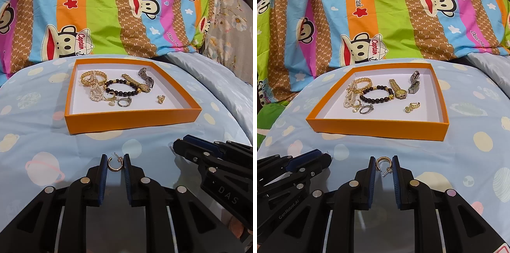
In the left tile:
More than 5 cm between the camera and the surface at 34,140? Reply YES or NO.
YES
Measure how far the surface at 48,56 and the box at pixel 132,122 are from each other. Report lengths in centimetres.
Straight line: 43.7 cm.
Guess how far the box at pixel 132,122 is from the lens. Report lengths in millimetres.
It's roughly 150 mm from the lens.
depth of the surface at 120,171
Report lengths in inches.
I'd say 4.8 in.
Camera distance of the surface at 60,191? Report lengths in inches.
The camera is 2.6 in from the surface at 60,191.
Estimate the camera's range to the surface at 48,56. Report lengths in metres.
Around 0.328 m.
